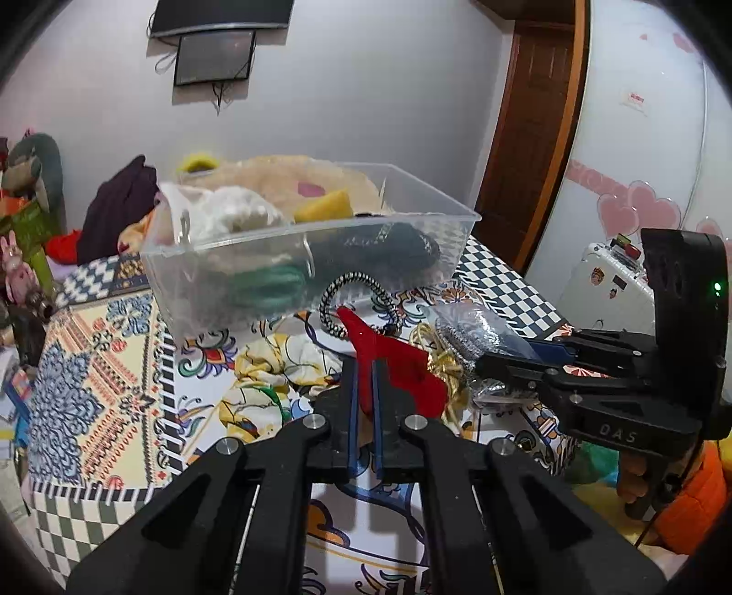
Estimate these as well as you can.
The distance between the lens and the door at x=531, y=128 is 62.2 inches.
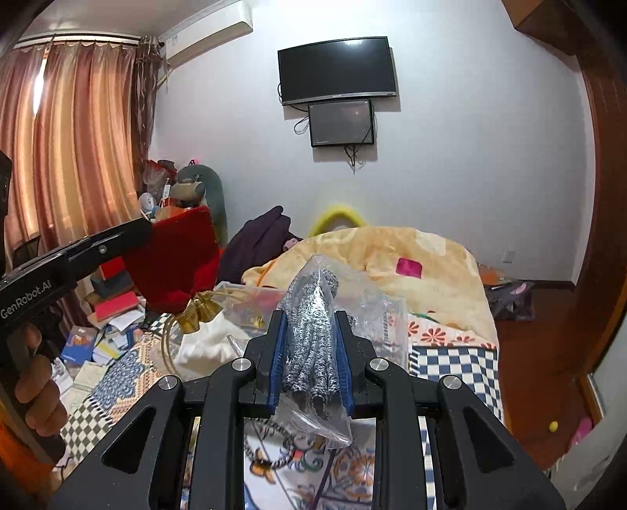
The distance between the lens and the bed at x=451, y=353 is 10.0 inches.
